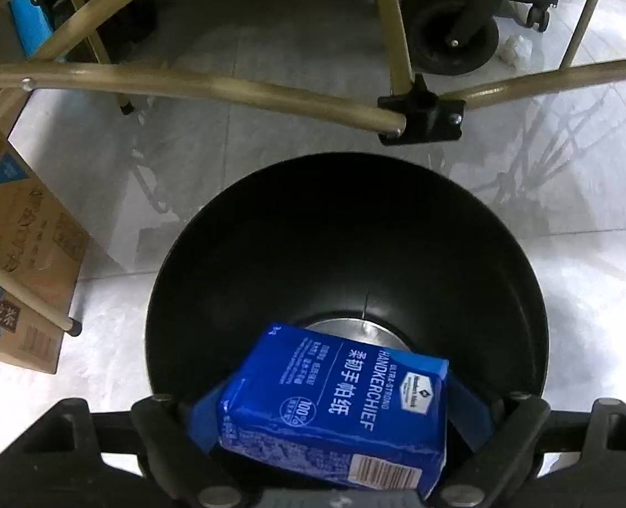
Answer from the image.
<question>which is deeper the spot at pixel (166,342) or the spot at pixel (14,202)
[1] the spot at pixel (14,202)
[2] the spot at pixel (166,342)</question>
<answer>1</answer>
<question>Estimate the camera's range to the spot at pixel (93,400).
[1] 18.2 inches
[2] 10.5 inches</question>
<answer>1</answer>
<question>At what distance from the camera does the spot at pixel (415,66) appear?
[1] 27.3 inches
[2] 53.4 inches
[3] 7.2 inches
[4] 14.0 inches</question>
<answer>1</answer>
<question>Not the pixel distance, the real one: how far is the spot at pixel (415,66) from the spot at pixel (592,363)?
[1] 11.3 inches
[2] 22.9 inches</question>
<answer>2</answer>
<question>What's the z-distance of the spot at pixel (507,202) from the camera?
[1] 41.7 inches
[2] 21.9 inches
[3] 11.5 inches</question>
<answer>2</answer>
<question>Work out how far the spot at pixel (14,202) is from the spot at pixel (20,304).
[1] 4.8 inches
[2] 7.0 inches</question>
<answer>1</answer>
